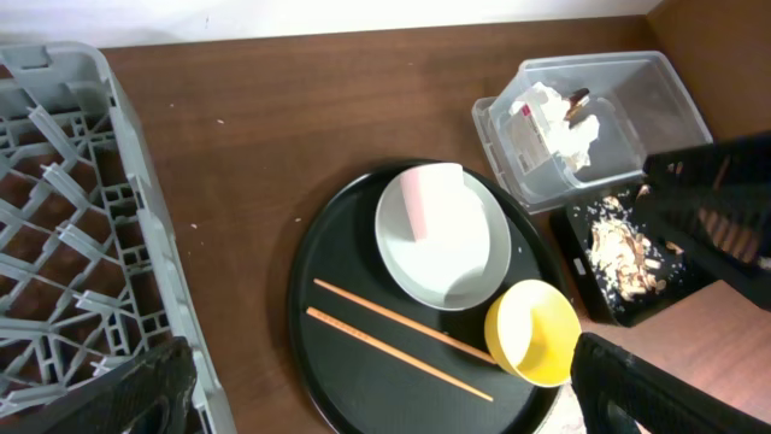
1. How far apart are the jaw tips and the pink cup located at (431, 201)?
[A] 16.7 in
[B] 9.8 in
[A] 16.7 in
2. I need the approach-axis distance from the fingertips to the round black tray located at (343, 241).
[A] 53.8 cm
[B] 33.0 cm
[B] 33.0 cm
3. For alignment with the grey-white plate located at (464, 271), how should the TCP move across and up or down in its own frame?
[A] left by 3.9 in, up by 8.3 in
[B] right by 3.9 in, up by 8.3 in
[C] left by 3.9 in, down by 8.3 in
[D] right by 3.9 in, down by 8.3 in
[D] right by 3.9 in, down by 8.3 in
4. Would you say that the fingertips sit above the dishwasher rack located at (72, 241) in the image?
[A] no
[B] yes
[A] no
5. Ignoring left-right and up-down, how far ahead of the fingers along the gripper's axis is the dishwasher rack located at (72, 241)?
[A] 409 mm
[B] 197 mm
[B] 197 mm
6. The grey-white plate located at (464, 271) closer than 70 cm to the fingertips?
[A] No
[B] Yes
[B] Yes
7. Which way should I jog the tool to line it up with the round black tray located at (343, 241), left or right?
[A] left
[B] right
[A] left
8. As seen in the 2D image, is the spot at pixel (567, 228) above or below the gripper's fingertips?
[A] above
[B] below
[A] above
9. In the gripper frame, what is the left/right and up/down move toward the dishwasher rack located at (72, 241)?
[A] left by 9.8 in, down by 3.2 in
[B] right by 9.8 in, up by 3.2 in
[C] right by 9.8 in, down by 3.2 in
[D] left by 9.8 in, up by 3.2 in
[A] left by 9.8 in, down by 3.2 in
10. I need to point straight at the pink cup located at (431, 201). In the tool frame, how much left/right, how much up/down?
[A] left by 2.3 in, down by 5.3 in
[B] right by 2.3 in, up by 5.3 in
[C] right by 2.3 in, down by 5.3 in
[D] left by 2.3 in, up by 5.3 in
[C] right by 2.3 in, down by 5.3 in
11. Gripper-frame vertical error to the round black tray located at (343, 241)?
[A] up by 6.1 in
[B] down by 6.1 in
[B] down by 6.1 in
